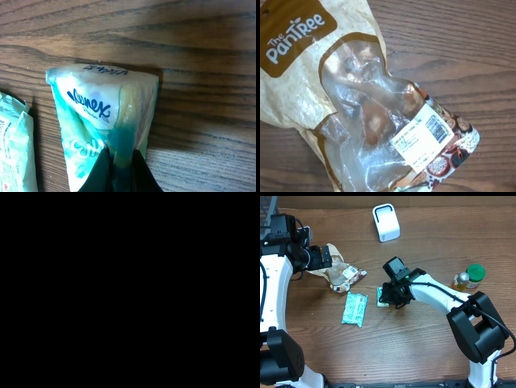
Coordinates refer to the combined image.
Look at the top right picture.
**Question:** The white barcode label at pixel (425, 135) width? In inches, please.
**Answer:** 1.9

